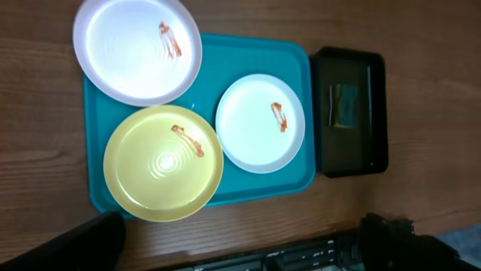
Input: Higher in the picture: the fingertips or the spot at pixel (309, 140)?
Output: the spot at pixel (309, 140)
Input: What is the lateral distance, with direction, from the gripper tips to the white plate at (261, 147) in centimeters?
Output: 3.9 right
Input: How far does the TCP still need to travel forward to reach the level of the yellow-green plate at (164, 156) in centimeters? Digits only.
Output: 28.1
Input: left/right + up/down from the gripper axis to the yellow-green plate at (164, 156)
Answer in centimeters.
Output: 12.9 left, 13.9 down
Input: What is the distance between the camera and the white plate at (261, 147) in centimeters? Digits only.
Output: 48.2
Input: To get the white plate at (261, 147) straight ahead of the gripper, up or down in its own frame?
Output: down
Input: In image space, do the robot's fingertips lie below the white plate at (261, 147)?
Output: yes
